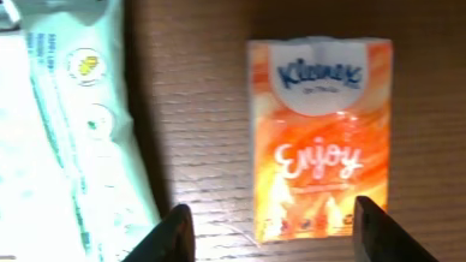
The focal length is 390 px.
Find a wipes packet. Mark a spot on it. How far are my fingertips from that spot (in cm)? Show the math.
Where the fingertips would meet: pixel (263, 235), depth ≈ 9.5 cm
Wipes packet: pixel (320, 77), depth ≈ 12.9 cm
Forward = object depth − fingertip depth = 12.9 − 9.5 = 3.4 cm
Right of the fingertips ≈ 1.9 cm
Down from the fingertips ≈ -4.0 cm
Total distance = √(forward² + right² + down²) = √(3.4² + 1.9² + (-4.0)²) = 5.6 cm
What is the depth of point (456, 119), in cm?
17.1
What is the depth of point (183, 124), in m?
0.16
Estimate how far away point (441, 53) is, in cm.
16.7
